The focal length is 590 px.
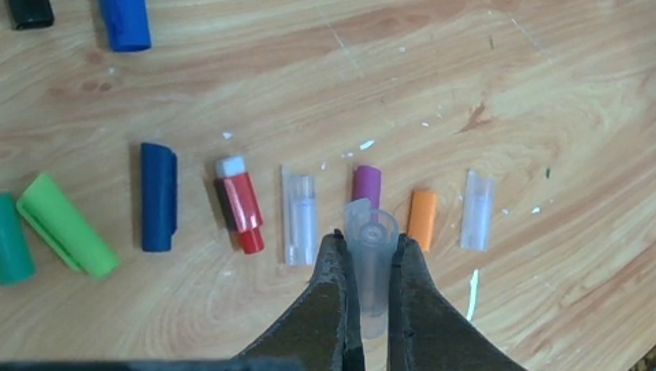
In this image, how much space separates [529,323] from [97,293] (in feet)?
0.782

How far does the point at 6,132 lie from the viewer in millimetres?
217

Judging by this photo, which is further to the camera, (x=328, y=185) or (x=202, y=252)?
(x=328, y=185)

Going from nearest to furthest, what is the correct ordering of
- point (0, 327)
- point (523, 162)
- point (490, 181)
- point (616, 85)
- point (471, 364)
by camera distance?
point (471, 364) → point (0, 327) → point (490, 181) → point (523, 162) → point (616, 85)

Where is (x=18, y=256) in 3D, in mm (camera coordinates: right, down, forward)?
(-105, 24, 211)

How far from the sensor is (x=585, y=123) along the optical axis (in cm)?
37.2

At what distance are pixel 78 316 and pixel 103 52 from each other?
9.9 cm

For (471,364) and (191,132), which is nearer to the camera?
(471,364)

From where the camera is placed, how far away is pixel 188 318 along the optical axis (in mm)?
247

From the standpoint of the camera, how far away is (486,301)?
0.327 meters

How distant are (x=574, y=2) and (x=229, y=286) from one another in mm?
281

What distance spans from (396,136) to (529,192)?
102 millimetres

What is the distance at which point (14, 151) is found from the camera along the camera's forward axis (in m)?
0.218

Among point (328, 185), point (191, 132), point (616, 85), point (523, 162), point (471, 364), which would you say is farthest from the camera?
point (616, 85)

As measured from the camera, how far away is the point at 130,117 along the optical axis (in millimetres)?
237

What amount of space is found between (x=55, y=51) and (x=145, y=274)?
3.53 inches

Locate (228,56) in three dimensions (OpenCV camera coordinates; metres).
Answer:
(-0.042, -0.055, 0.256)

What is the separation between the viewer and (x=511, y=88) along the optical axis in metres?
0.340

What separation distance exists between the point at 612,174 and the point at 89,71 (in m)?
0.324

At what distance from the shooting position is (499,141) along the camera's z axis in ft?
1.095

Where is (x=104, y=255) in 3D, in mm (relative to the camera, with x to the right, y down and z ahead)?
(-81, 25, 224)

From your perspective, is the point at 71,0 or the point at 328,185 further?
the point at 328,185

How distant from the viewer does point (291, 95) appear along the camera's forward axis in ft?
0.886
